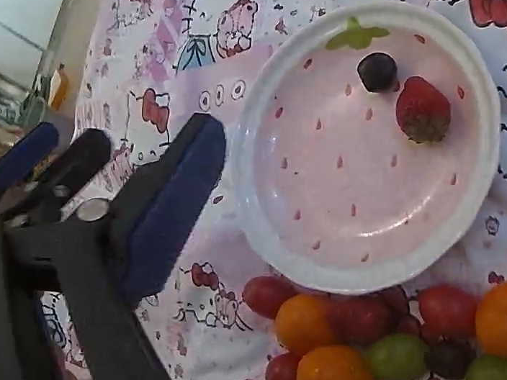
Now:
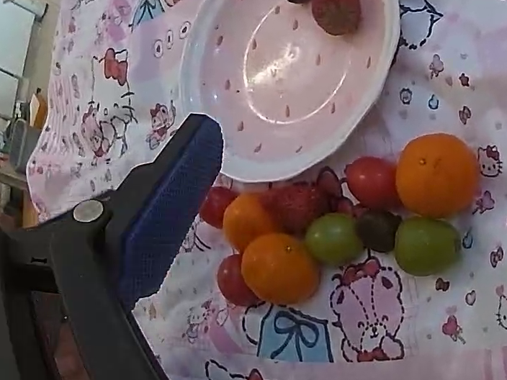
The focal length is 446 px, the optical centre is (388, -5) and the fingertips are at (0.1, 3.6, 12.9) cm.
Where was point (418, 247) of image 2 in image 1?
out of view
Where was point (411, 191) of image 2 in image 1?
[490, 333]
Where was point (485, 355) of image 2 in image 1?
out of view
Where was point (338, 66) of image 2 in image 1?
[416, 174]
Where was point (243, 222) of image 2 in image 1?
[299, 327]
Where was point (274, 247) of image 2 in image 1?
[337, 364]
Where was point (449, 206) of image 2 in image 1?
out of view
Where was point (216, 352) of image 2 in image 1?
out of view
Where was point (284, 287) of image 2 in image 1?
out of view
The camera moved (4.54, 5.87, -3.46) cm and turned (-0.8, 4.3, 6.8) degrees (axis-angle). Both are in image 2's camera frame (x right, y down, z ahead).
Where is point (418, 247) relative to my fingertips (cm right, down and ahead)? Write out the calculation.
Match in image 1: out of view, so can't triangulate
Depth: about 18.6 cm
Right of the camera: about 1.4 cm
Down from the camera: about 11.9 cm
Offset = (right, down, depth) - fingertips = (1.4, 11.9, 18.6) - (0.1, 3.6, 12.9) = (1.3, 8.3, 5.7) cm
Between the fingers? no
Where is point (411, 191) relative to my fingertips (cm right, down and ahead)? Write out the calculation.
Match in image 1: (490, 333)
Lens distortion: too large to triangulate
Depth: about 20.2 cm
Right of the camera: about 1.1 cm
Down from the camera: about 9.6 cm
Offset = (right, down, depth) - fingertips = (1.1, 9.6, 20.2) - (0.1, 3.6, 12.9) = (1.0, 6.0, 7.3) cm
Between the fingers? no
